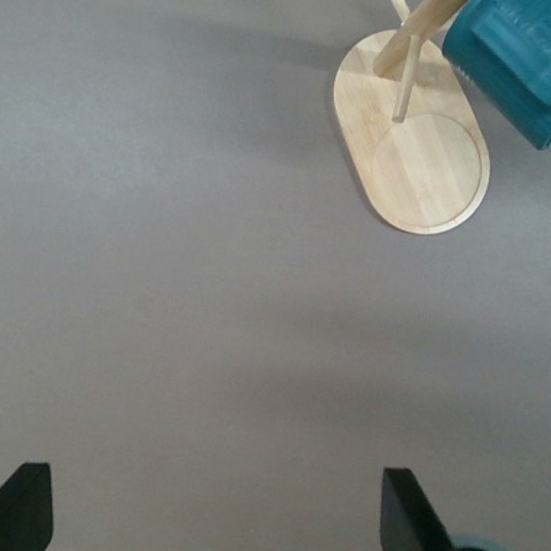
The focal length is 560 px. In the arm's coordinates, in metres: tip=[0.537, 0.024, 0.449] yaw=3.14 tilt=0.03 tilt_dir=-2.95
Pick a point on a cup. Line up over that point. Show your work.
Cup: at (537, 44)
Going straight down, the gripper lands at: (232, 311)
Gap right in the image ~ 0.186 m
Gap up in the image ~ 0.188 m
Image right, in the arm's axes = (cos(yaw), sin(yaw)) = (cos(3.14), sin(3.14)) = (-1.000, 0.002)
Image up, in the arm's axes = (-sin(yaw), cos(yaw)) = (-0.002, -1.000)
Move = gap right * image right + gap up * image up = 0.186 * (-1.000, 0.002) + 0.188 * (-0.002, -1.000) = (-0.186, -0.188) m
Target = tip + move = (0.537, 0.024) + (-0.186, -0.188) = (0.351, -0.164) m
Distance to move = sqrt((-0.186)**2 + (-0.188)**2) = 0.264 m
Lined up before moving (within 0.02 m)? 0.264 >= 0.02, so no
